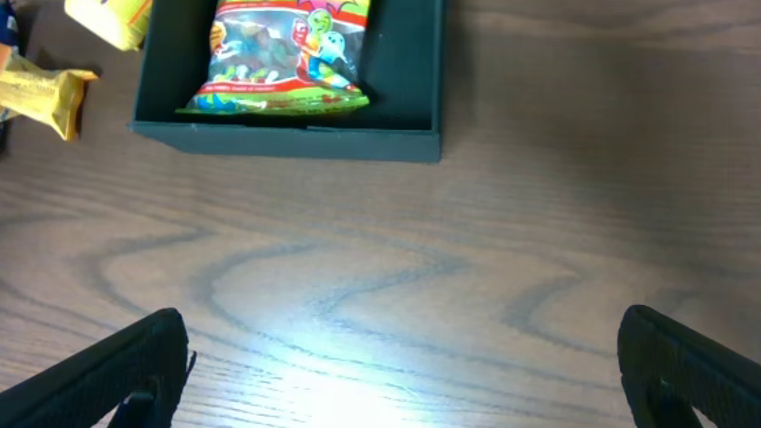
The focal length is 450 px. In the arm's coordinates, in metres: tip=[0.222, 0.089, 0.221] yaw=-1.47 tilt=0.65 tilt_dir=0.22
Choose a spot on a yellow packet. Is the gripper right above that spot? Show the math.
Yellow packet: at (39, 93)
Where the gripper would land: (427, 295)
Gap right in the image: about -0.302 m
Gap up in the image: about 0.151 m
Image right, in the arm's axes = (cos(yaw), sin(yaw)) = (cos(-1.47), sin(-1.47)) = (0.101, -0.995)
Image up, in the arm's axes = (-sin(yaw), cos(yaw)) = (0.995, 0.101)
Move = gap right * image right + gap up * image up = -0.302 * (0.101, -0.995) + 0.151 * (0.995, 0.101) = (0.120, 0.316) m
New position = tip + move = (0.222, 0.089) + (0.120, 0.316) = (0.342, 0.405) m
Distance to move = sqrt(0.120^2 + 0.316^2) = 0.338 m
Lined up (within 0.02 m)? 0.338 >= 0.02, so no
